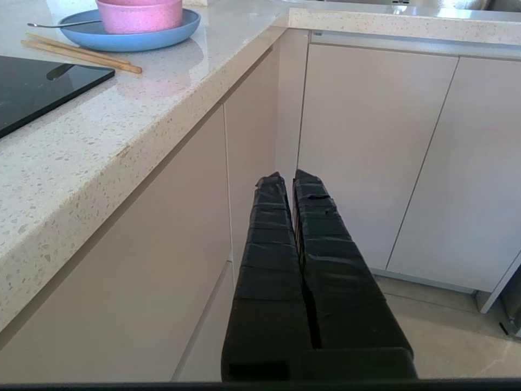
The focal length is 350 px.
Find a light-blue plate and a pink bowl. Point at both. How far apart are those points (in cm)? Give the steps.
Light-blue plate: pixel (89, 36), depth ≈ 42.7 cm
Pink bowl: pixel (131, 17), depth ≈ 42.9 cm
Offset across the image ≈ 5.5 cm
Depth offset = 42.9 − 42.7 = 0.2 cm
Total distance = √(offset across the image² + depth offset²) = √(5.5² + 0.2²) = 5.5 cm
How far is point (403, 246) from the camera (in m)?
1.010
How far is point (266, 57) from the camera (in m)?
0.682
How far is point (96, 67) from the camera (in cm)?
38.0
